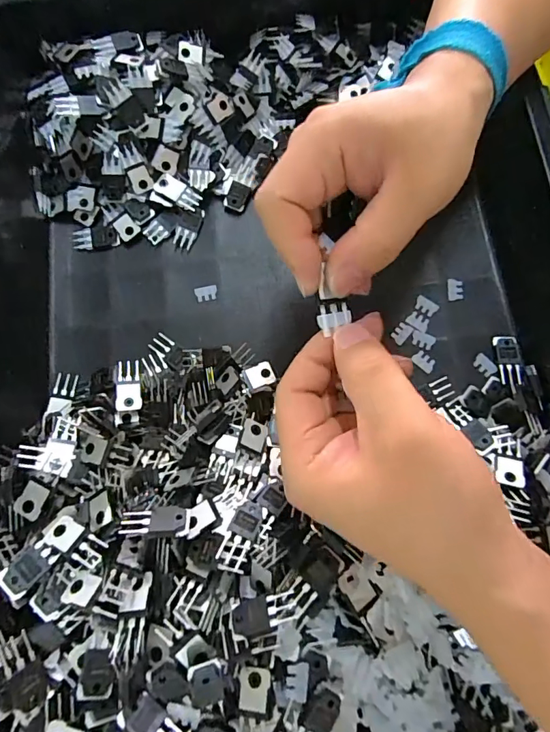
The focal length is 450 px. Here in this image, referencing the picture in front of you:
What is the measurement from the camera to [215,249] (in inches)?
13.26

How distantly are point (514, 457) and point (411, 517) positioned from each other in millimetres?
149

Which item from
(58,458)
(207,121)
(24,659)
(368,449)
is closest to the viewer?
(368,449)

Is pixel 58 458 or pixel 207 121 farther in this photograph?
pixel 207 121

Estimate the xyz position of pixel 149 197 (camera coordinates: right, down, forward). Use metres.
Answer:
(-0.093, -0.125, 0.323)

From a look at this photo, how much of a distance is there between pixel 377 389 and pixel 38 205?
0.961 feet

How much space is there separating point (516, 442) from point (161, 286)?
10.40 inches

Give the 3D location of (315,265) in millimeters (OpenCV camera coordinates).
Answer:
(18, -45, 195)

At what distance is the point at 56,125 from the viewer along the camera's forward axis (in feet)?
1.034

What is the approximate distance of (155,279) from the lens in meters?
0.332

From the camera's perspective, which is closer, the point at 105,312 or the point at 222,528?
the point at 222,528

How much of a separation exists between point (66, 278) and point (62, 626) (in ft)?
0.715

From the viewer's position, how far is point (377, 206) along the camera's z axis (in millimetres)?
188

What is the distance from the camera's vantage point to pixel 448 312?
325mm

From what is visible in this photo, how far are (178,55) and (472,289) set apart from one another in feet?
0.915

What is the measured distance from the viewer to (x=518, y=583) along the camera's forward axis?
17.4cm

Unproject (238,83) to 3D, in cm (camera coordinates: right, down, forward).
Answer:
(-2.8, -21.3, 31.9)

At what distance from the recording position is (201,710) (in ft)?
0.772

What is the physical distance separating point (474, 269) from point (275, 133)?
0.601 ft

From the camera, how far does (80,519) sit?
0.839 feet

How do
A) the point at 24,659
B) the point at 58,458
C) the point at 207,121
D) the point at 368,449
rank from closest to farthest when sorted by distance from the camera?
the point at 368,449
the point at 24,659
the point at 58,458
the point at 207,121

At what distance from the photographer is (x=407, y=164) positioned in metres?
0.185

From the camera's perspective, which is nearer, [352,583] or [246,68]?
[352,583]
